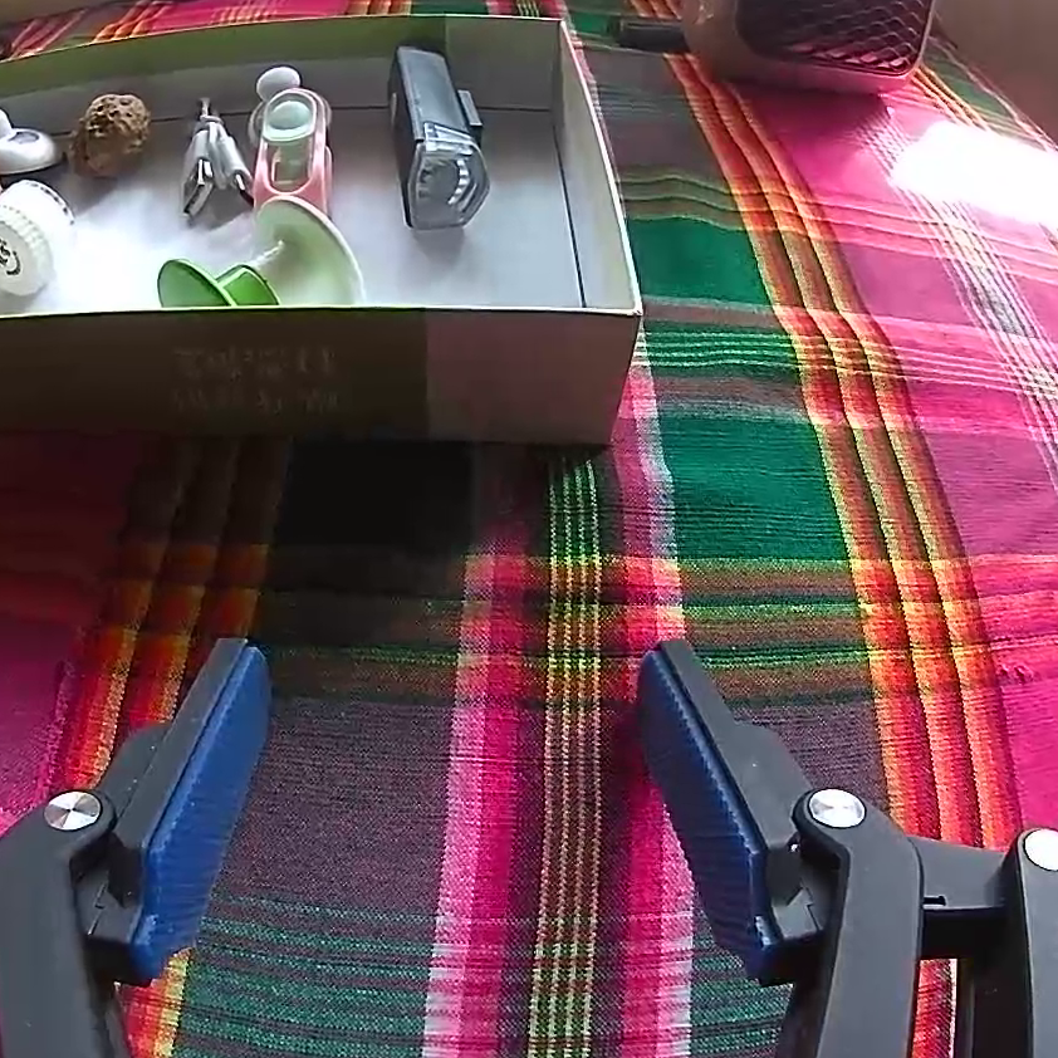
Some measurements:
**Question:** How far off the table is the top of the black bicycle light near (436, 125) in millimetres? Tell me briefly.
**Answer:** The top of the black bicycle light near (436, 125) is 31 mm above the table.

